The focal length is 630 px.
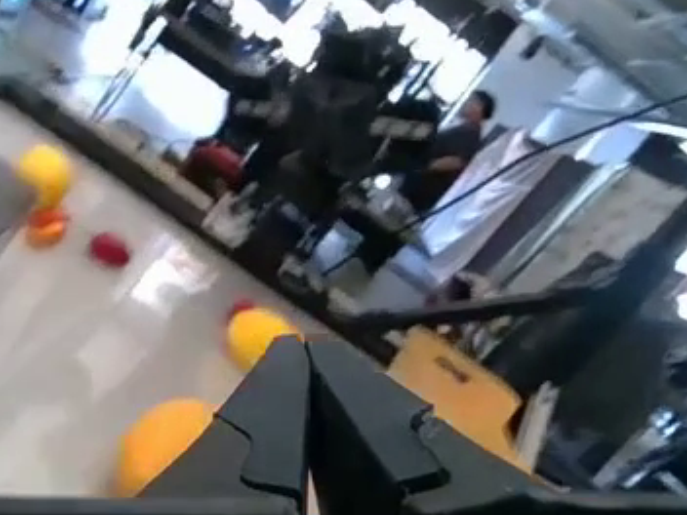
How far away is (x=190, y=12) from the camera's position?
1449 millimetres

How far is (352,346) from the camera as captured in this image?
2.573ft

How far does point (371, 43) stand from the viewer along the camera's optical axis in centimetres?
57.4

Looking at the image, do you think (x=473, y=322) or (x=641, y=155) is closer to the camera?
(x=473, y=322)

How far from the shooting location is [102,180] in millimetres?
690

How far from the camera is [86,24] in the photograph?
13.162ft

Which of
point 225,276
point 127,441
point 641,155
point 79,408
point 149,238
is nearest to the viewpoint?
point 127,441

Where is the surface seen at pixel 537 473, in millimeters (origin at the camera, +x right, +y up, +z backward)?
(243, -277, -857)

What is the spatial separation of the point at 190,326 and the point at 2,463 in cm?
25.8

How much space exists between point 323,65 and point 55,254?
28.8 cm

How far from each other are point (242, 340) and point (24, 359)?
0.692 ft

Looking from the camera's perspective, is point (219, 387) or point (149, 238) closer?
point (219, 387)

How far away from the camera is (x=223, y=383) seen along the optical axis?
499mm

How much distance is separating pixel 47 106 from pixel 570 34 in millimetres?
4190

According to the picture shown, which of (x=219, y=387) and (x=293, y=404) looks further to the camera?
(x=219, y=387)

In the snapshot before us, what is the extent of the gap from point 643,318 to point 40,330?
0.717m

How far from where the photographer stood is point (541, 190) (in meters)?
3.943

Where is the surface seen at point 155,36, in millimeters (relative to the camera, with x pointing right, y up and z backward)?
(-453, 534, -1470)

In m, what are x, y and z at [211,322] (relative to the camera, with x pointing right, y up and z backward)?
(-0.123, -0.061, -0.576)

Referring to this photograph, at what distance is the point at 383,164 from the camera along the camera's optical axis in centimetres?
57.9

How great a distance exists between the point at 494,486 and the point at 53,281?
1.504ft

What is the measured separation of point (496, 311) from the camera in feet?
2.595

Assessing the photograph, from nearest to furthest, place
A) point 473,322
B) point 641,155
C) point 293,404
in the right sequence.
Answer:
1. point 293,404
2. point 473,322
3. point 641,155
